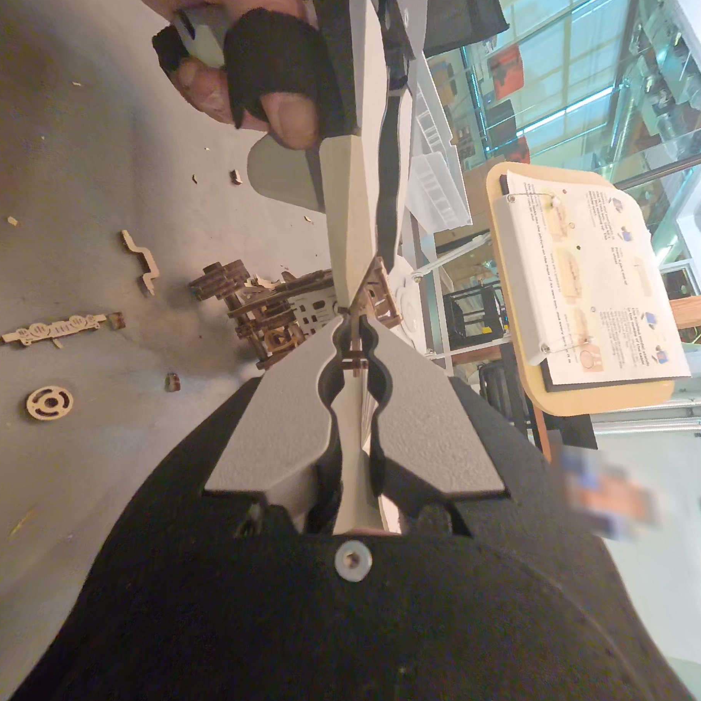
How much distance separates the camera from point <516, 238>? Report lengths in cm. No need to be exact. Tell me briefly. In camera coordinates, point <516, 238> has a depth of 36 centimeters.
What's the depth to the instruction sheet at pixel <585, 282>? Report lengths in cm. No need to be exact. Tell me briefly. Measured from the camera, the instruction sheet at pixel <585, 282> is 40 centimeters away.
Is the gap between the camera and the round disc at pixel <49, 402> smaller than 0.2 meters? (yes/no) yes
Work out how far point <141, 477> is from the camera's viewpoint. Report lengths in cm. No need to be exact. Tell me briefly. The camera sees point <141, 477> at a depth of 14 centimeters.
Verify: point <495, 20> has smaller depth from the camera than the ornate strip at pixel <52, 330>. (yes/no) no
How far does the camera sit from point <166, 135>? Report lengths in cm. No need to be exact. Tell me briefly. Relative to the camera, point <166, 135> sits at a depth of 19 centimeters.
